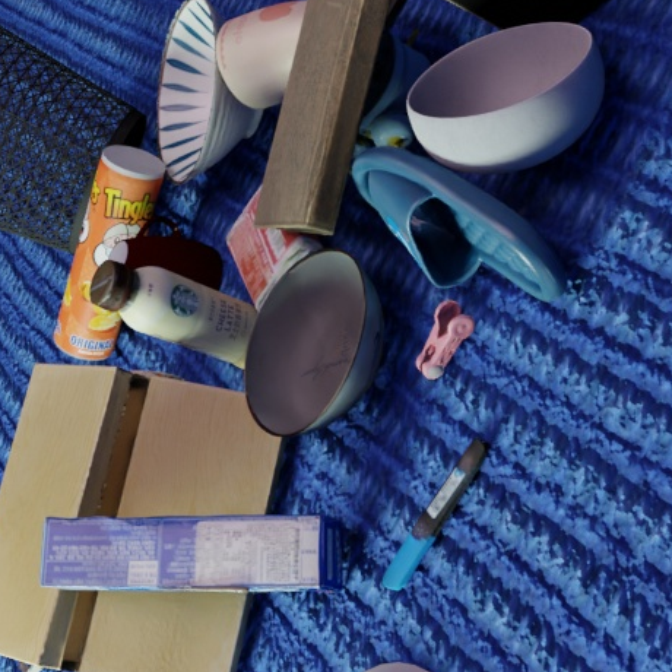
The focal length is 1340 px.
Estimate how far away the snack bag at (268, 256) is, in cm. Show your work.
Endpoints: (318, 239), (253, 305)
Physical size ≈ 8.0 cm
Size in pixels = sqrt((318 - 253)^2 + (305 - 239)^2) = 93 px
Depth = focal length * physical size / size in pixels = 1340 * 8.0 / 93 = 115.3 cm
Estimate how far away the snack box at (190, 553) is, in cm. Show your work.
Endpoints: (41, 553), (341, 553)
Physical size ≈ 22.4 cm
Size in pixels = 341 - 41 = 300 px
Depth = focal length * physical size / size in pixels = 1340 * 22.4 / 300 = 100.1 cm
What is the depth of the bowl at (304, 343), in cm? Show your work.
Endpoints: (314, 253), (312, 430)
Physical size ≈ 13.7 cm
Size in pixels = sqrt((314 - 312)^2 + (430 - 253)^2) = 177 px
Depth = focal length * physical size / size in pixels = 1340 * 13.7 / 177 = 103.7 cm
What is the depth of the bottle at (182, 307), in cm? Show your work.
Endpoints: (92, 279), (250, 335)
Physical size ≈ 14.1 cm
Size in pixels = sqrt((250 - 92)^2 + (335 - 279)^2) = 168 px
Depth = focal length * physical size / size in pixels = 1340 * 14.1 / 168 = 112.5 cm
